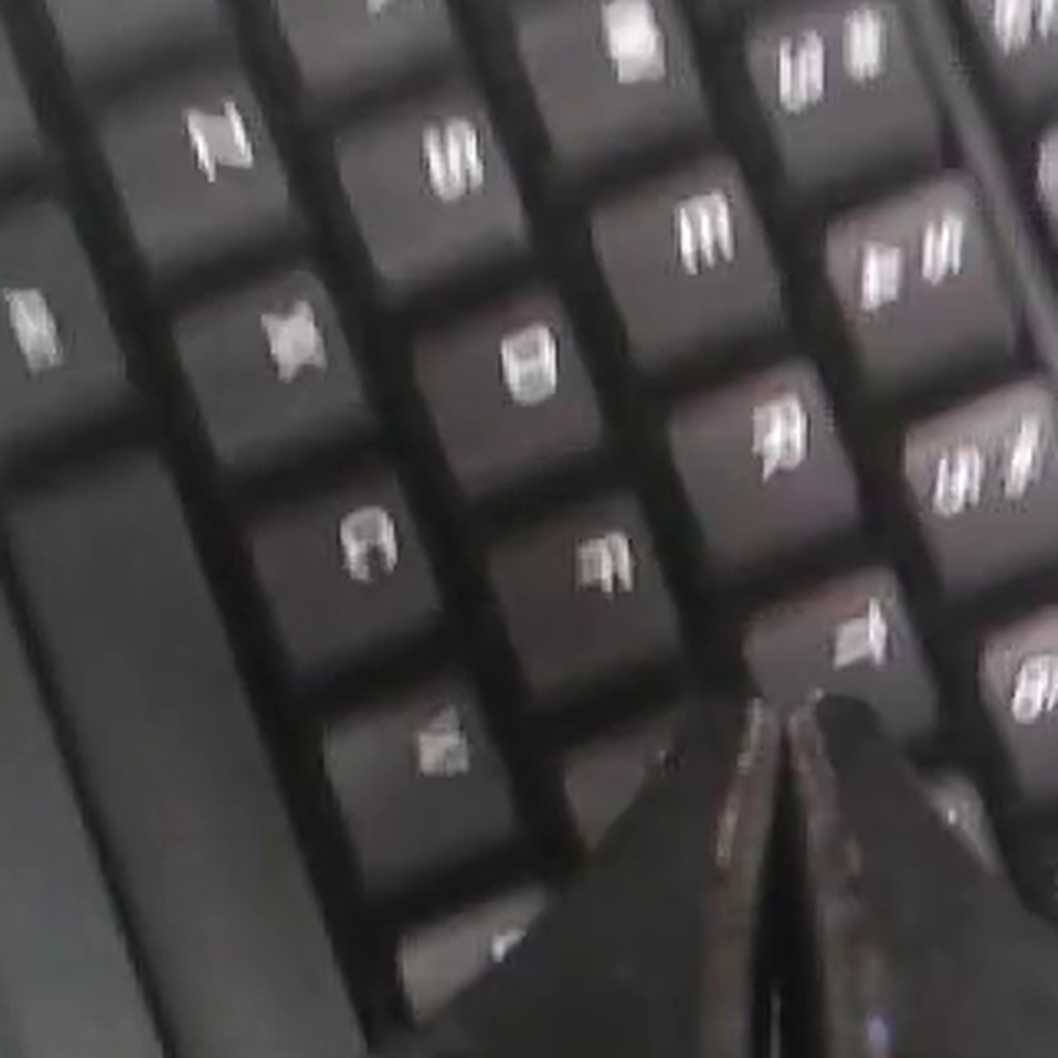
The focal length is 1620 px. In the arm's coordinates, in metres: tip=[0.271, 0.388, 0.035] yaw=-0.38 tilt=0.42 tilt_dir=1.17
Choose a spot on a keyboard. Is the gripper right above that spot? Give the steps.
Keyboard: at (438, 246)
Where the gripper would land: (768, 839)
Gap right in the picture: about -0.032 m
Gap up in the picture: about 0.053 m
Picture right, in the arm's axes = (cos(yaw), sin(yaw)) = (cos(-0.38), sin(-0.38)) = (0.929, -0.371)
Picture up, in the arm's axes = (-sin(yaw), cos(yaw)) = (0.371, 0.929)
Move = gap right * picture right + gap up * picture up = -0.032 * (0.929, -0.371) + 0.053 * (0.371, 0.929) = (-0.010, 0.061) m
Goal = tip + move = (0.271, 0.388) + (-0.010, 0.061) = (0.261, 0.449) m
Length of the move = sqrt((-0.010)^2 + 0.061^2) = 0.062 m
Lined up (within 0.02 m)? 0.062 >= 0.02, so no
